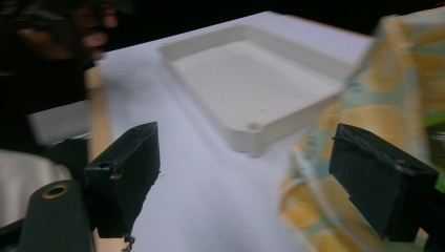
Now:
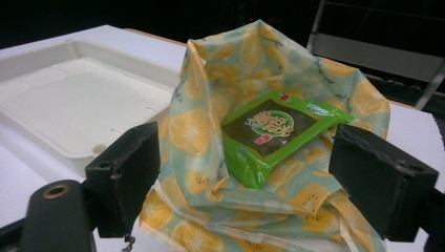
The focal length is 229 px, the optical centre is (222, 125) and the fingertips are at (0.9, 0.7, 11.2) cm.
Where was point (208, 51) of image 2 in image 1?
[415, 32]
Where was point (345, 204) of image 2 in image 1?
out of view
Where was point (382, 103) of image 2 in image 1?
out of view
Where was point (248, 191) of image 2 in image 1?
out of view
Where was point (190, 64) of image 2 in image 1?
[383, 47]
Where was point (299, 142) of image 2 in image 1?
out of view
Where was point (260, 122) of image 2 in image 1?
out of view
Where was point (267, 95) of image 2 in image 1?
out of view
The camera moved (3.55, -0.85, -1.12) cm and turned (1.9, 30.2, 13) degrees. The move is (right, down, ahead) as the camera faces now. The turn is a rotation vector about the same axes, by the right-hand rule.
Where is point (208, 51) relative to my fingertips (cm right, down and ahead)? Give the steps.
In image 1: (415, 32)
Lens distortion: small
Corrected for the turn = (415, 32) rotated by (-1.9, -30.2, -13) degrees = (244, 39)
Shift in x = 244 − 208 = 36 px
Pixels from centre = 244 − 222 = 22 px
Depth = (focal length × move right − pixels from centre × move ahead) ÷ shift = (229 × 3.55 − 22 × (-1.12)) ÷ 36 = (812.95 − (-24.64)) ÷ 36 = 837.59 ÷ 36 = 23.3 cm
Right of the camera = (x − centre x) × depth ÷ focal length = (208 − 222) × 23.3 ÷ 229 = -1.4 cm
Down from the camera = (y − centre y) × depth ÷ focal length = (51 − 125) × 23.3 ÷ 229 = -7.5 cm
Offset = (right, down, depth) − fingertips = (-1.4, -7.5, 23.3) − (0.9, 0.7, 11.2) = (-2.3, -8.2, 12.1) cm
If I closed now, would that point be between the fingertips? no
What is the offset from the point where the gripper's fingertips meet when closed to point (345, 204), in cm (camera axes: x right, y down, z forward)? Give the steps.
In image 1: out of view, so can't triangulate
Depth by eye ≈ 19.1 cm
Right of the camera = (x − centre x) × depth ÷ focal length = (345 − 222) × 19.1 ÷ 229 = 10.3 cm
Down from the camera = (y − centre y) × depth ÷ focal length = (204 − 125) × 19.1 ÷ 229 = 6.6 cm
Offset = (right, down, depth) − fingertips = (10.3, 6.6, 19.1) − (0.9, 0.7, 11.2) = (9.4, 5.9, 7.9) cm
If I closed now, would that point be between the fingertips? no
